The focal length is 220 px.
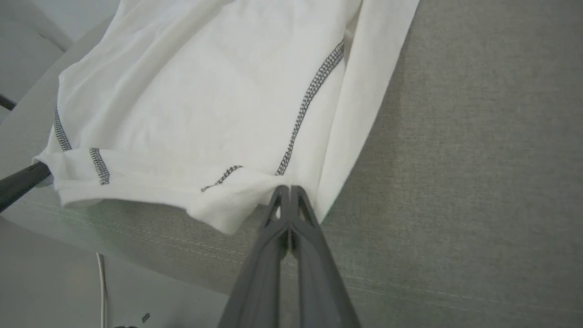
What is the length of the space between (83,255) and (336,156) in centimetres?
90.1

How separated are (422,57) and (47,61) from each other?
1.36 metres

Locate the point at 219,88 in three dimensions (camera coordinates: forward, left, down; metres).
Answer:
(0.201, 0.063, -0.067)

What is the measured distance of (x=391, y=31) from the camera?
16.7 cm

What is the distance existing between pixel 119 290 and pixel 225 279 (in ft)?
2.04

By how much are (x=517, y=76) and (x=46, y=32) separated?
142.2 centimetres

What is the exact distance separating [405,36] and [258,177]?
15.7 cm

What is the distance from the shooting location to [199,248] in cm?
17.2

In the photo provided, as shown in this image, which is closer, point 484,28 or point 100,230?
point 484,28

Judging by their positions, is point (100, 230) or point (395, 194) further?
point (100, 230)

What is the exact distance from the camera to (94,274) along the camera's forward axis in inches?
24.37

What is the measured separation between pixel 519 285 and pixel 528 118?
93mm

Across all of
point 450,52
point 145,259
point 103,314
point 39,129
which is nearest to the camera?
point 450,52

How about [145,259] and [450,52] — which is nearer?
[450,52]

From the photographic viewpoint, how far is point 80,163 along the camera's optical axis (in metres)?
0.19

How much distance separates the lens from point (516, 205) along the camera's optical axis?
114mm

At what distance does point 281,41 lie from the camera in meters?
0.20

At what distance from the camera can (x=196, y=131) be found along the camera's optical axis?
19.2cm

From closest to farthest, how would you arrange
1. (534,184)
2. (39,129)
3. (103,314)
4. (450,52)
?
1. (534,184)
2. (450,52)
3. (39,129)
4. (103,314)

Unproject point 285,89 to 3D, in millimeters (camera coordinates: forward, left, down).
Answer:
(176, 4, -59)

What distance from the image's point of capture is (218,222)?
0.403 ft

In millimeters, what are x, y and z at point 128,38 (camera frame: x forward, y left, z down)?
(272, 201, -156)

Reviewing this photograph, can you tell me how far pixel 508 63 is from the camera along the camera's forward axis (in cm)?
14.1
